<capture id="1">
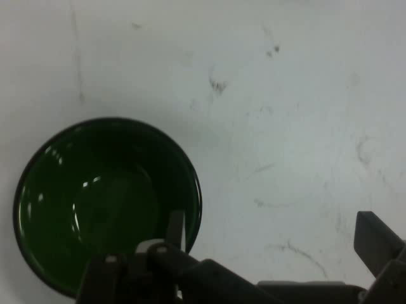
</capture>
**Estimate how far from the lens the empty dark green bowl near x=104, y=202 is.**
Roughly 373 mm

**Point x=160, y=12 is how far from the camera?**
Roughly 440 mm

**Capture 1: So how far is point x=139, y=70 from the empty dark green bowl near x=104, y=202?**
Roughly 148 mm

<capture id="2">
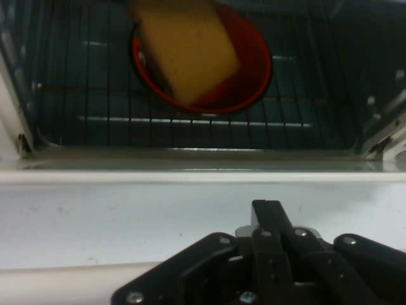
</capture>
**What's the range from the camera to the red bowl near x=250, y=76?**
Roughly 428 mm

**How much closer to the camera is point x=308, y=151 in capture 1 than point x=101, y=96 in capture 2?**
64 mm

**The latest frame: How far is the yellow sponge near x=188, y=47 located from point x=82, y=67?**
Roughly 161 mm

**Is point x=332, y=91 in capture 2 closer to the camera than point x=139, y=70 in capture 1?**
No

